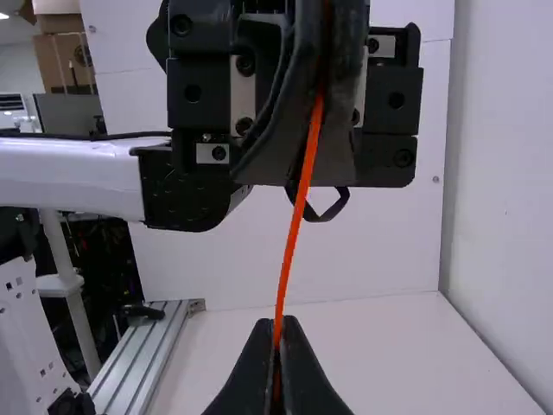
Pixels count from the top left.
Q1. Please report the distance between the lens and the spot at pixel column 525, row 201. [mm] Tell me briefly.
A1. Its depth is about 585 mm.

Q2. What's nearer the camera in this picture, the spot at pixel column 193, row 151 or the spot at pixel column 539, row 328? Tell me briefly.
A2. The spot at pixel column 193, row 151 sits closer.

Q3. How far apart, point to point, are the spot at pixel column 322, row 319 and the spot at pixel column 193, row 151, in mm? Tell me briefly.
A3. About 750 mm apart.

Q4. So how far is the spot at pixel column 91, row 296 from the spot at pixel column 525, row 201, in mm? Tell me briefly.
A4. Straight line: 2020 mm.

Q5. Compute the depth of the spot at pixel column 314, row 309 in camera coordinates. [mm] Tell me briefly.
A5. I'd estimate 863 mm.

